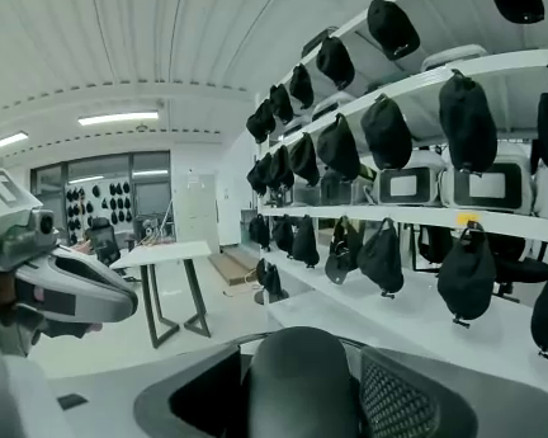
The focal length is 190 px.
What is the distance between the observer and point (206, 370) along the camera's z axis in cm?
5.5

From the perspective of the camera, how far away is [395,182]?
2.431ft

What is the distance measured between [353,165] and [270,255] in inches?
39.40

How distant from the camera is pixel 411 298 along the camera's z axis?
2.131ft

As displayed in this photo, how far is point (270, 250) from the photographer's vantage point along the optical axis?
63.26 inches

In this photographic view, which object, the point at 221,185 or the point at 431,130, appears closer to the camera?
the point at 431,130

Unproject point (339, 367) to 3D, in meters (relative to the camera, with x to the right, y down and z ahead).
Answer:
(0.030, 0.070, 0.070)

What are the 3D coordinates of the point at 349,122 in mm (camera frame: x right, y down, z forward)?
(314, -428, 770)

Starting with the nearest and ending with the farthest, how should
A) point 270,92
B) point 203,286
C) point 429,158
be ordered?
1. point 429,158
2. point 270,92
3. point 203,286

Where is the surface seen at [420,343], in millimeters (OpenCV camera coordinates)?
(475, 389, 429)

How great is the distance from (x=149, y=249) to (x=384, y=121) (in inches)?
72.07

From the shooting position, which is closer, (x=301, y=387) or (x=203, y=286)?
(x=301, y=387)

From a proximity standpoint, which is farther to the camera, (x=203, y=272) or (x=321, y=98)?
(x=203, y=272)

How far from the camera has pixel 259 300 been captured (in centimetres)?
206.3

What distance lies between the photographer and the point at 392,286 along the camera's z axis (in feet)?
1.742

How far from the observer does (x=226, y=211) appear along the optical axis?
4.362 metres

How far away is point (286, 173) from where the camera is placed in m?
1.117

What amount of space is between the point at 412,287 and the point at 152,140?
5.018 m

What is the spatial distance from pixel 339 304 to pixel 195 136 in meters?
4.450

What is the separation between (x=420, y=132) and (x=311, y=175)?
632mm

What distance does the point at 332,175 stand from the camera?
1.022m

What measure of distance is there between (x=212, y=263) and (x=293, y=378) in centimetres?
387.0

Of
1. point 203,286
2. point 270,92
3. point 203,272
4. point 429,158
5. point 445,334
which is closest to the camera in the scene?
point 445,334
